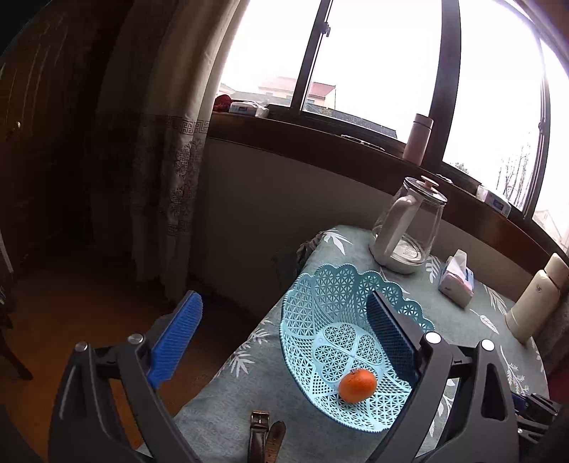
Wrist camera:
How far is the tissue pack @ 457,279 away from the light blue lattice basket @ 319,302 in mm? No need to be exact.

357 millimetres

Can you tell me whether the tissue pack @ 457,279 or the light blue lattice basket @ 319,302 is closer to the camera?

the light blue lattice basket

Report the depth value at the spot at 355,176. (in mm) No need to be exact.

631 millimetres

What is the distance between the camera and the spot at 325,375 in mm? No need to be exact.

199 millimetres

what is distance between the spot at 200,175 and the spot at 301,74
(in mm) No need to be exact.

587 millimetres

